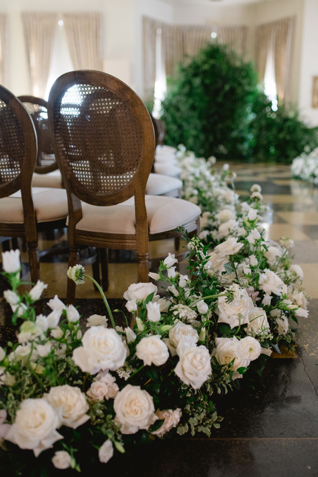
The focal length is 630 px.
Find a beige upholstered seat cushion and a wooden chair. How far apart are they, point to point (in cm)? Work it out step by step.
Beige upholstered seat cushion: at (126, 218), depth ≈ 236.4 cm
Wooden chair: at (109, 169), depth ≈ 231.6 cm
Gap across the image ≈ 18.9 cm
Depth gap = 236.4 − 231.6 = 4.8 cm
Total distance = √(gap across the image² + depth gap²) = √(18.9² + 4.8²) = 19.5 cm
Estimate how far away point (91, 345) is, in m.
1.670
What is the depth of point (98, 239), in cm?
240.5
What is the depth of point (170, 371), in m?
1.928
